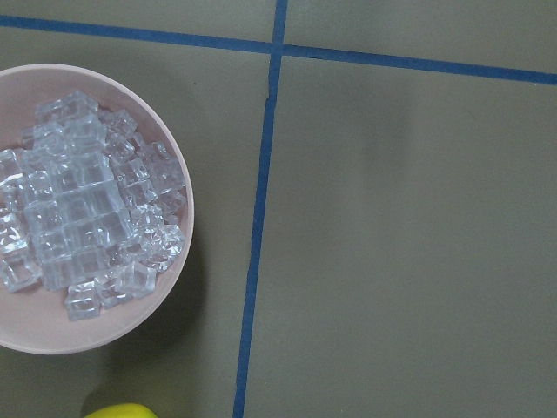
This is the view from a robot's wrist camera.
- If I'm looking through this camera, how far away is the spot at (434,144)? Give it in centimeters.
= 37.4
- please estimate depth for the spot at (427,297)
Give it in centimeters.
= 38.0
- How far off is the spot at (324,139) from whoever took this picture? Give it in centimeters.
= 37.3
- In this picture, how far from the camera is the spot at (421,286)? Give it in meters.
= 0.380
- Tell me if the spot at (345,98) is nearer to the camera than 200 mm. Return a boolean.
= False
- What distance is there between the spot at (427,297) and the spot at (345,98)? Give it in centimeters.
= 20.1
